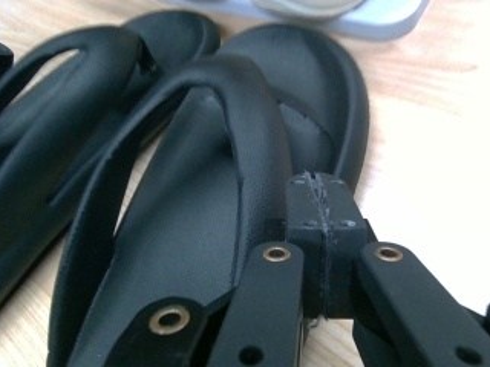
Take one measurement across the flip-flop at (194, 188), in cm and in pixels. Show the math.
Physical size ≈ 20.1 cm
Edge pixels: (52, 308), (350, 59)
Apparent size = sqrt((350 - 52)^2 + (308 - 59)^2) = 388 px
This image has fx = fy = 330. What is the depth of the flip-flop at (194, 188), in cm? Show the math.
Distance from the camera = focal length * physical size / apparent size = 330 * 20.1 / 388 = 17.1 cm
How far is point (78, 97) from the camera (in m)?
0.175
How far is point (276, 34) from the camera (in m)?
0.210
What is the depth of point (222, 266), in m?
0.162
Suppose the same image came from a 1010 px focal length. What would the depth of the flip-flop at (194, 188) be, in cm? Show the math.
Distance from the camera = focal length * physical size / apparent size = 1010 * 20.1 / 388 = 52.3 cm
